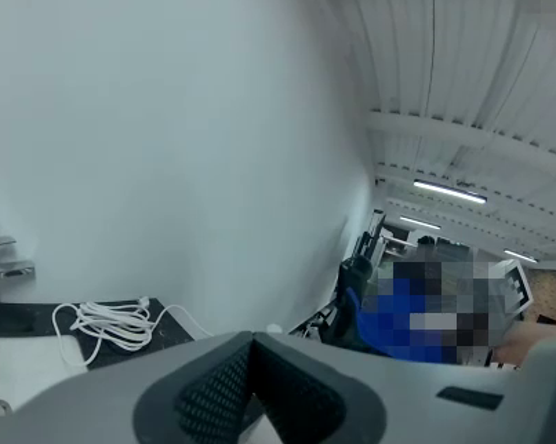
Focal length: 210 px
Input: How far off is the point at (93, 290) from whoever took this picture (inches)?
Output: Approximately 25.0 in
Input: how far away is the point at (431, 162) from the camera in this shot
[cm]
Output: Approximately 388.3 cm
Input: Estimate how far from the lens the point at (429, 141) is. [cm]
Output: Approximately 327.1 cm
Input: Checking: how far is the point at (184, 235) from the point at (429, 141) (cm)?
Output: Approximately 424.6 cm
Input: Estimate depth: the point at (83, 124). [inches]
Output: Approximately 19.1 in
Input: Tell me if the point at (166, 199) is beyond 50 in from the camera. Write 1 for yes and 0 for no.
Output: 0
